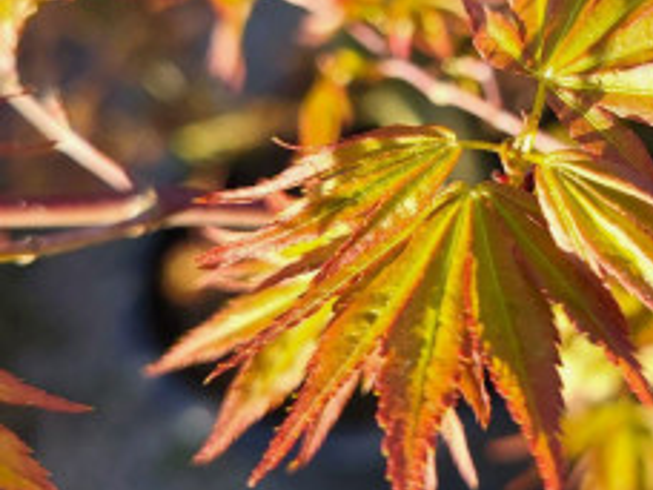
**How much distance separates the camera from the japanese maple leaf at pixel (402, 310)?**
about 23.6 centimeters

